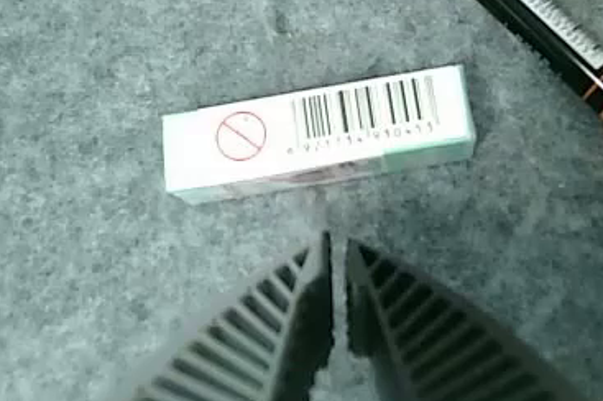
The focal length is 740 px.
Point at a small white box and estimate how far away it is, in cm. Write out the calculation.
Location: (352, 130)
Edges: (165, 161), (468, 111)
Apparent span = sqrt((468 - 165)^2 + (161 - 111)^2) = 307 px
Physical span: about 5.9 cm
Distance = focal length * physical span / apparent span = 740 * 5.9 / 307 = 14.2 cm
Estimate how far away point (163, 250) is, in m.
0.153
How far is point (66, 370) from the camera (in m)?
0.149
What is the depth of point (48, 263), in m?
0.154
